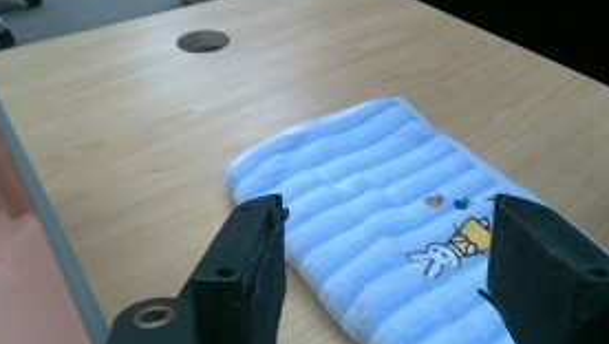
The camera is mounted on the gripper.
[request] Is the towel at (398, 261) less than 50cm out from the lens? Write 1 for yes and 0 for no.
[reply] 1
[request] Estimate the distance between the camera and point (60, 60).
[reply] 44.3cm
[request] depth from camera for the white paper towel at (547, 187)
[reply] I can't see the white paper towel here.
[request] What's the depth of point (418, 14) in this frame?
[reply] 52.5cm
